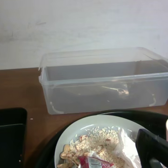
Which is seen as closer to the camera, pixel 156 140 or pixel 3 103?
pixel 156 140

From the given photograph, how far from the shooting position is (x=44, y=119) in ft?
1.124

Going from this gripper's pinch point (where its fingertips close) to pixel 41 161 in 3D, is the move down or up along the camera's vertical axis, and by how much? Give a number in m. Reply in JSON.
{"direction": "down", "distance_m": 0.093}

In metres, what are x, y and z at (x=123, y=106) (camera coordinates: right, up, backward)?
(0.091, -0.053, -0.371)

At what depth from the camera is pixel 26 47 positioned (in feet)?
1.784

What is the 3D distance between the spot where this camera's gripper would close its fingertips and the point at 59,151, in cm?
18.4

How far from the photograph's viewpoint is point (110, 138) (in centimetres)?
29.0

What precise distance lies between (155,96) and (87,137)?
190 millimetres

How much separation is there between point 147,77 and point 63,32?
1.134 ft

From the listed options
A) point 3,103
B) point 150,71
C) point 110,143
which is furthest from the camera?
point 150,71

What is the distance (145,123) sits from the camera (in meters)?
0.338

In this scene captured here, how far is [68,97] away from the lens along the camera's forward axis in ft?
1.063

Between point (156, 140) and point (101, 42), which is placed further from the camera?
point (101, 42)

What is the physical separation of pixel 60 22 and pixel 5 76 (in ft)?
0.909

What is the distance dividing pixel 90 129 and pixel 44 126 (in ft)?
0.331

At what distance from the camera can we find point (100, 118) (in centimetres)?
32.0

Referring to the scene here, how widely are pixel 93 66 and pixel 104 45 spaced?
0.158 meters

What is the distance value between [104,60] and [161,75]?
187mm

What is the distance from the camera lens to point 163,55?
67.5 cm

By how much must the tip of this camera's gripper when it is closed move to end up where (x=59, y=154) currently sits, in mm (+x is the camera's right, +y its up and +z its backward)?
(-28, -86, -160)

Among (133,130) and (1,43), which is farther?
(1,43)

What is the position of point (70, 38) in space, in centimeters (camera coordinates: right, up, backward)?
(-5.1, 16.9, -56.2)

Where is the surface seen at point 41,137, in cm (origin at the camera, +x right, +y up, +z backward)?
(-8.6, -10.9, -29.9)

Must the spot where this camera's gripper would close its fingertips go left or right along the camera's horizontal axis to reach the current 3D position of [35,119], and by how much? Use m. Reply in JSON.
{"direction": "left", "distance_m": 0.100}

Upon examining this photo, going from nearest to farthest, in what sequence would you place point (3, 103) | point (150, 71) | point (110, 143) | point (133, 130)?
point (110, 143)
point (133, 130)
point (3, 103)
point (150, 71)

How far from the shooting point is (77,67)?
47.4 cm

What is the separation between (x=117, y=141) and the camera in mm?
282
